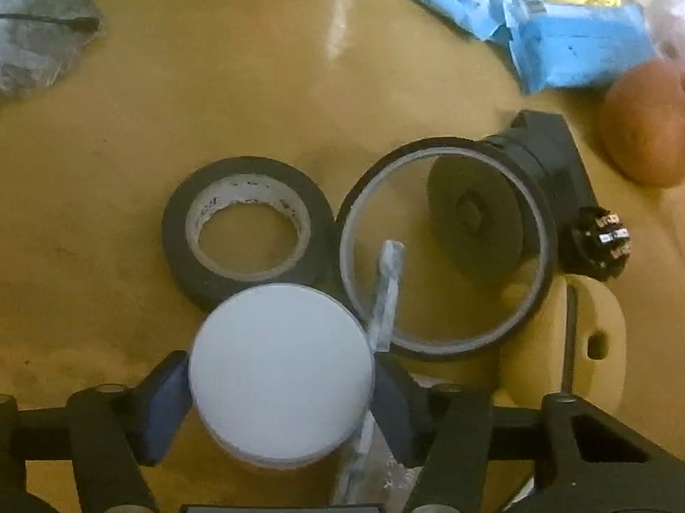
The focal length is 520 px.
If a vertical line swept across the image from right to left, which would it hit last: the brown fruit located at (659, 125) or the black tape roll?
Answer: The black tape roll.
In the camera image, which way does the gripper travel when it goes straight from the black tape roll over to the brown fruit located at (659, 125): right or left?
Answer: Right.
